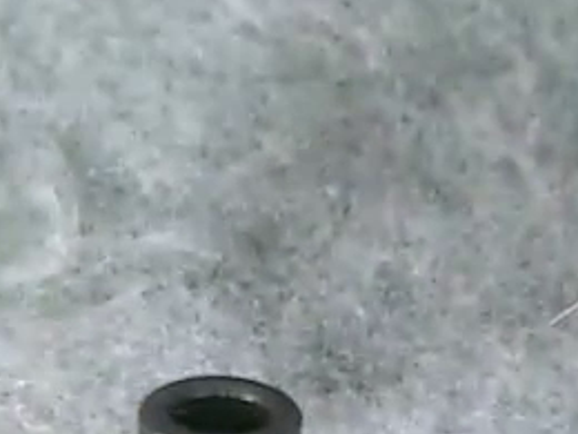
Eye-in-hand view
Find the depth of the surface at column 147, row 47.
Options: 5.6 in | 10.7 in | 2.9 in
5.6 in
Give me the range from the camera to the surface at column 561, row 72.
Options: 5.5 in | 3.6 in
5.5 in
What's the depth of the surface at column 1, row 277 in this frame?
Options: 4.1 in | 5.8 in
5.8 in
